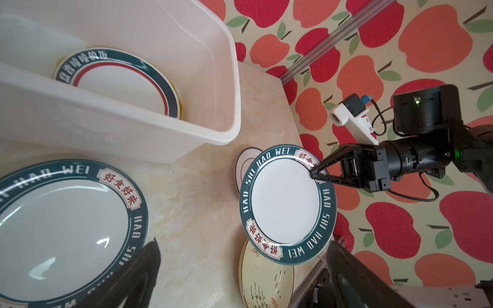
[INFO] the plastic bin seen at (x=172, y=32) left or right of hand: left
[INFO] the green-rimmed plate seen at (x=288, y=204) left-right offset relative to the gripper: right 3.3 inches
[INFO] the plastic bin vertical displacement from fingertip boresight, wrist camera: up 5.0 inches
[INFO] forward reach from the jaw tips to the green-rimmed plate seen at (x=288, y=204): 6.7 inches
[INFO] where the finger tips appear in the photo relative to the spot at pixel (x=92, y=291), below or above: above
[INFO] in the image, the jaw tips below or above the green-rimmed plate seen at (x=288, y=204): below
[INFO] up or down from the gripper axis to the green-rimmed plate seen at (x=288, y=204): down
